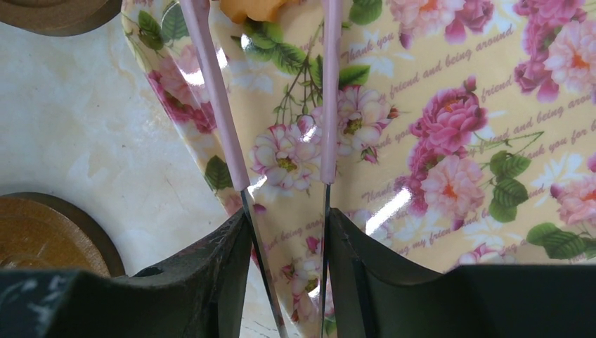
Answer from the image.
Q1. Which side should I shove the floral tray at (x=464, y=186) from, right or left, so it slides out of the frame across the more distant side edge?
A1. Right.

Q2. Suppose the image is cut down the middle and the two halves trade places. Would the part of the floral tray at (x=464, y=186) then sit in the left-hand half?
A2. Yes.

